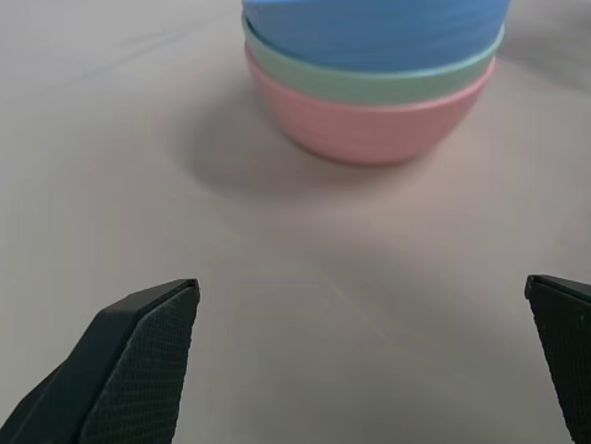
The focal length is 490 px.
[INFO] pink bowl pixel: (363, 126)
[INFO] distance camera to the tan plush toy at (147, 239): Tan plush toy not visible.
